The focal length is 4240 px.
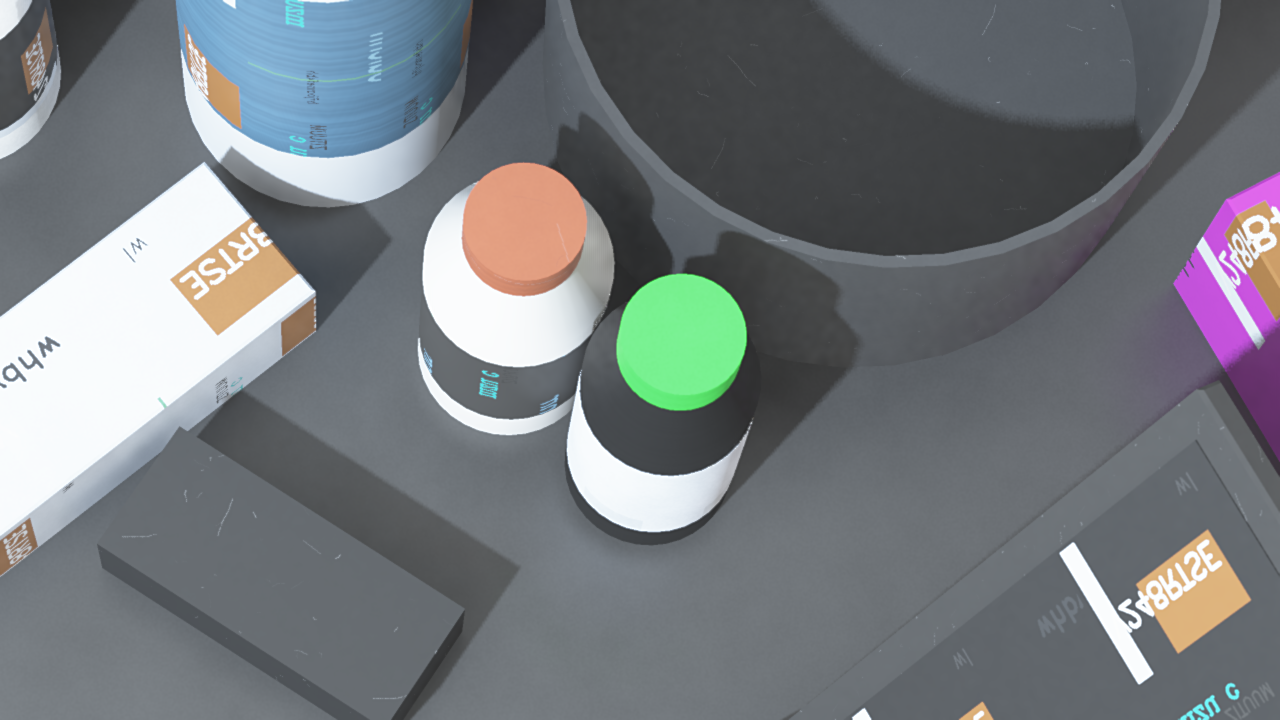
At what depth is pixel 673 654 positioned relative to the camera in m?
1.105

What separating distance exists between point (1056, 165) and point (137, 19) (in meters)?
0.251

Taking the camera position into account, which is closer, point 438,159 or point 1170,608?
point 1170,608

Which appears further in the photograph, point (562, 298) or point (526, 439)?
point (526, 439)

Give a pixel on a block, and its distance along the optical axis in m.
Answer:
[279,584], 1.076 m

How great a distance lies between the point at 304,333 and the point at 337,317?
0.042 ft

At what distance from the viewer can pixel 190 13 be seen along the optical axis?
104.7cm

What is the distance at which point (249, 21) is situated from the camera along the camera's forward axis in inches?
39.86

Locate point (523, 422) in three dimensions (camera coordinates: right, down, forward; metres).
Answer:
(-0.030, 0.016, 1.108)

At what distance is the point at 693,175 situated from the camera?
44.83 inches

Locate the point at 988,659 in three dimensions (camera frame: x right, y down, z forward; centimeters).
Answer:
(8.4, 7.3, 102.7)

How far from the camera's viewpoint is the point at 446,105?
1110 mm

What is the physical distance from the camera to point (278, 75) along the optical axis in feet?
3.414

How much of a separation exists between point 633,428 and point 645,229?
0.079 metres

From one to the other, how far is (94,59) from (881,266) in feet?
0.777

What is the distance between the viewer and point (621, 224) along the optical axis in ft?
3.622

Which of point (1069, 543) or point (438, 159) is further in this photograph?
point (438, 159)

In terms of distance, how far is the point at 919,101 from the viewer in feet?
3.770
